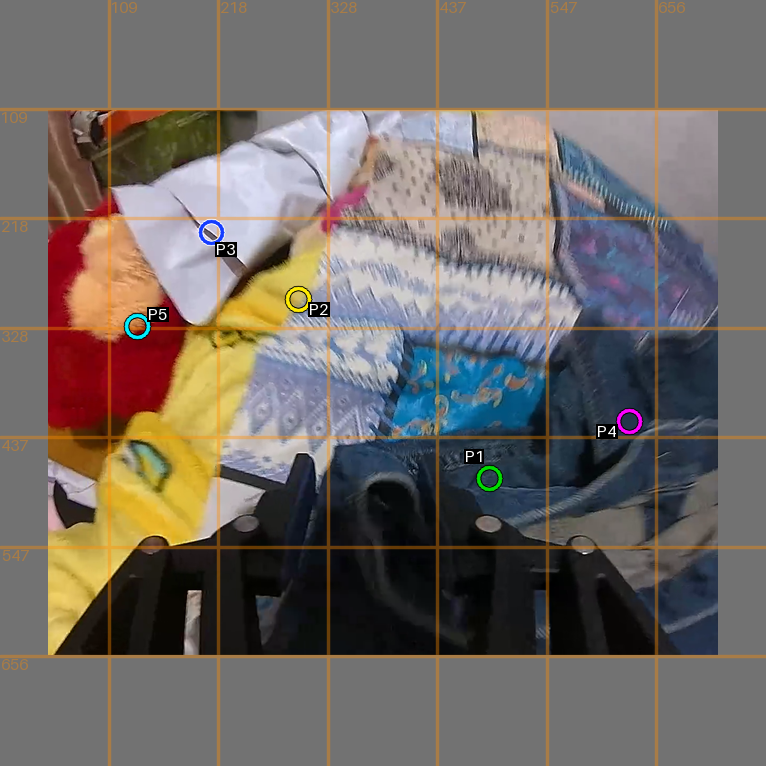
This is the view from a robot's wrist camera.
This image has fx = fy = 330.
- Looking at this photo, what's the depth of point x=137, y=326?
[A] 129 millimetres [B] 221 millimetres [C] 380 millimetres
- B
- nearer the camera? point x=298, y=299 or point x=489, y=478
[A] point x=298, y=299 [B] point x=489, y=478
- B
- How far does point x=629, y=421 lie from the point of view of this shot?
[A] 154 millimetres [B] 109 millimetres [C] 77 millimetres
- A
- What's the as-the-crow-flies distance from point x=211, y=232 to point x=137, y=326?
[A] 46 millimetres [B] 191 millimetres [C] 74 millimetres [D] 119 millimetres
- D
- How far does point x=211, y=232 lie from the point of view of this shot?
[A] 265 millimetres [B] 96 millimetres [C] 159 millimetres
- A
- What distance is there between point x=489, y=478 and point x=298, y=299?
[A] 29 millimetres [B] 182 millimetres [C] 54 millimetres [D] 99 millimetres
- B
